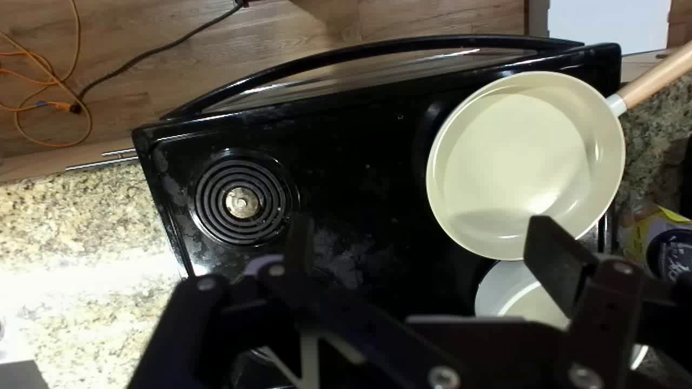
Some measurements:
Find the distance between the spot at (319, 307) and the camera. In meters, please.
Approximately 0.09 m.
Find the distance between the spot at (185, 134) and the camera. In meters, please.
Approximately 0.64 m.
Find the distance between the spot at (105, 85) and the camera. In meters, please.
Approximately 1.54 m.
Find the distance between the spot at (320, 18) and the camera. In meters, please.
Approximately 1.46 m.
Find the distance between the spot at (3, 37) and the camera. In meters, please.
Approximately 1.47 m.
